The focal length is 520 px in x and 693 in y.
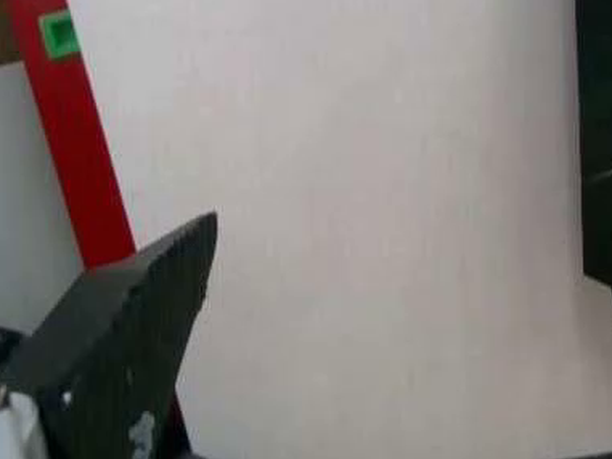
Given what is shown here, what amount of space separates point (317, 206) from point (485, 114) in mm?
182

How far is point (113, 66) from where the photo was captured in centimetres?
54.7

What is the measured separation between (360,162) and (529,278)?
196 mm

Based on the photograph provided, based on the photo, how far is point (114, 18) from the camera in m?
0.534

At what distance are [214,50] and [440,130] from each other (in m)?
0.227

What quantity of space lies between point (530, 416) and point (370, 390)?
0.181 metres

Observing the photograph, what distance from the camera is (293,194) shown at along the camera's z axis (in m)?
0.542

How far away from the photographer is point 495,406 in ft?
1.832

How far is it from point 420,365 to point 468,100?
22.2cm

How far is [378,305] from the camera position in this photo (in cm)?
55.4

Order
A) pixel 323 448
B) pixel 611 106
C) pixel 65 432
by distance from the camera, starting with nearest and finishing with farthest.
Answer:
pixel 65 432 < pixel 611 106 < pixel 323 448

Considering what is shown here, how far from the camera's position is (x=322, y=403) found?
0.599m

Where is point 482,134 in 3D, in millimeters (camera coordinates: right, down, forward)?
(173, -70, 488)

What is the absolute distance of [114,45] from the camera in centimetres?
54.1

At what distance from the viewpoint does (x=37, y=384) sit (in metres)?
0.082

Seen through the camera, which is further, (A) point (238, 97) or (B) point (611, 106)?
(A) point (238, 97)

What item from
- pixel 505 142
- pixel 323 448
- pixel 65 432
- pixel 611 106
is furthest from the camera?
pixel 323 448

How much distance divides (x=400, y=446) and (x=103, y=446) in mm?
550

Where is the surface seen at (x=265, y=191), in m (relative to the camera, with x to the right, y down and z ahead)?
(-0.037, -0.029, 0.548)

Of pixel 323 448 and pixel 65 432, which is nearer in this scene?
pixel 65 432

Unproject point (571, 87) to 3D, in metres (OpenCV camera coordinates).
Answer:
(0.250, -0.100, 0.460)

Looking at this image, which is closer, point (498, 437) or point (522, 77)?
point (522, 77)

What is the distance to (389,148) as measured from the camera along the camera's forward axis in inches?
20.08
